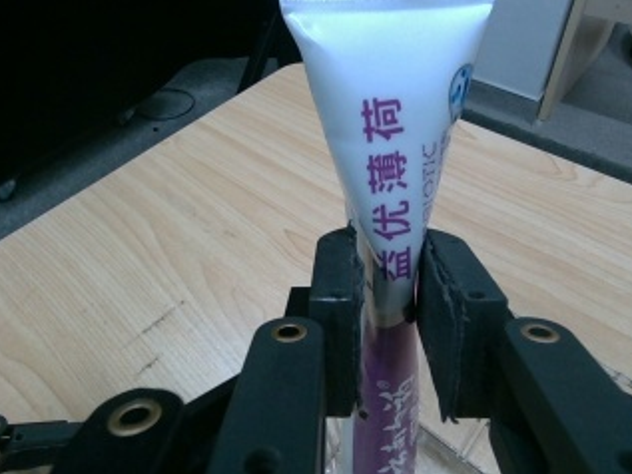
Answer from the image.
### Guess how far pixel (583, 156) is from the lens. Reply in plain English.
Its depth is about 116.0 centimetres.

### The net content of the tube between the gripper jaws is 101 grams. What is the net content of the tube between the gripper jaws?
101 grams

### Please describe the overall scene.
A black two-jaw gripper is positioned around an upright white and purple tube printed with Chinese characters. Behind it is a light tabletop with a wood grain, and a grey floor and dark furniture are visible beyond the table.

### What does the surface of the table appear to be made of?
Wood or wood-effect laminate

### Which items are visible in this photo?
A white and purple tube, a pair of black gripper jaws, a light tabletop with wood grain and a grey floor are visible.

